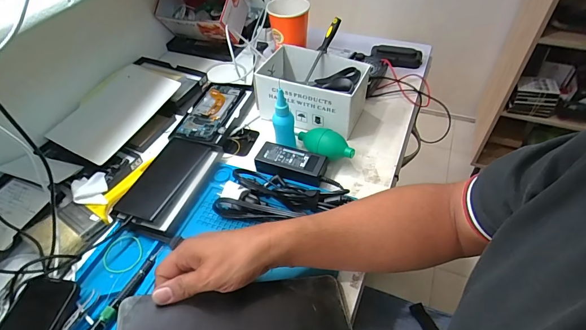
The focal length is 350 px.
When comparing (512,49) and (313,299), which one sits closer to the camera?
(313,299)

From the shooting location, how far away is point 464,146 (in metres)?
1.554

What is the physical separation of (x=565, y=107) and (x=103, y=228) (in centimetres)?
136.9

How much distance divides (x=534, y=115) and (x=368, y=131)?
0.860 m

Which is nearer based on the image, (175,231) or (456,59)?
(175,231)

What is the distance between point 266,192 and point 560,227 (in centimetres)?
34.6

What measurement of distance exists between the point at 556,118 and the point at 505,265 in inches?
44.14

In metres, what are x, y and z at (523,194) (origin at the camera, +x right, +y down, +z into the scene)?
(0.199, 0.025, 0.300)

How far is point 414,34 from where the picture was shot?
1456 mm

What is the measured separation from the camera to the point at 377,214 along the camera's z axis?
0.398m

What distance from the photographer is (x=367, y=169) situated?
56.2cm

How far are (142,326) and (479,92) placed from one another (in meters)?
1.764

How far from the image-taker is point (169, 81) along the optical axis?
2.259 ft

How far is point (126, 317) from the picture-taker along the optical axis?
35.9 cm

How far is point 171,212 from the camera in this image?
51.1 centimetres

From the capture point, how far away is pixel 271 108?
63.6cm

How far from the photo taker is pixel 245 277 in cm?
36.2

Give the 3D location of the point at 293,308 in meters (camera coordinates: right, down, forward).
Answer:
(0.000, 0.165, 0.400)

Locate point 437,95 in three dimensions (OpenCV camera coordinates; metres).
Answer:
(0.680, -0.327, 1.625)

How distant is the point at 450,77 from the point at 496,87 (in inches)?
16.12

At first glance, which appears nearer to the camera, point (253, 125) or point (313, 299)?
point (313, 299)

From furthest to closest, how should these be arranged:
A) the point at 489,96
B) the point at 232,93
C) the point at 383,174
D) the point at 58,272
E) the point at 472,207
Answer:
the point at 489,96, the point at 232,93, the point at 383,174, the point at 58,272, the point at 472,207

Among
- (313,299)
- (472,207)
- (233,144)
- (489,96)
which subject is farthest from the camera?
(489,96)
